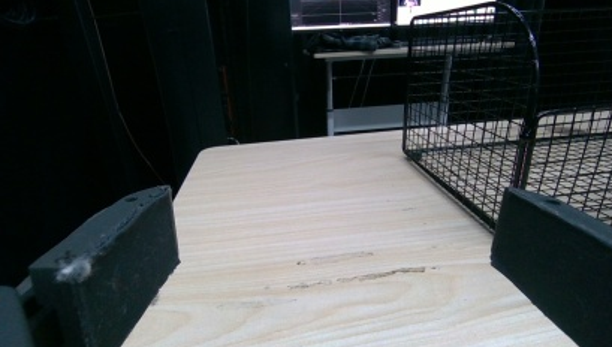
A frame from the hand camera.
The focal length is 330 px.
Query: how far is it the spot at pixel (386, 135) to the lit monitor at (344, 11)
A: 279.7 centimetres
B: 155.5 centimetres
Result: B
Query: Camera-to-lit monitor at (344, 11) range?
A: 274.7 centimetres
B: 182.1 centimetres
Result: B
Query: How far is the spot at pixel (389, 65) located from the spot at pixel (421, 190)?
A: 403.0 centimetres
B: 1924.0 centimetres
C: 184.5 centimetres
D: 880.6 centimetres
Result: C
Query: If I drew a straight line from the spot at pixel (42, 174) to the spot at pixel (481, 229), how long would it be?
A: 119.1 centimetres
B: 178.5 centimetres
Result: A
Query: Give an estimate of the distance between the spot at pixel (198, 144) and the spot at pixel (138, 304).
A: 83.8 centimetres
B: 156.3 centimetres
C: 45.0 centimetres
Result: B
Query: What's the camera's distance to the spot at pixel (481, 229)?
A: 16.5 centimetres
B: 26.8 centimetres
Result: B
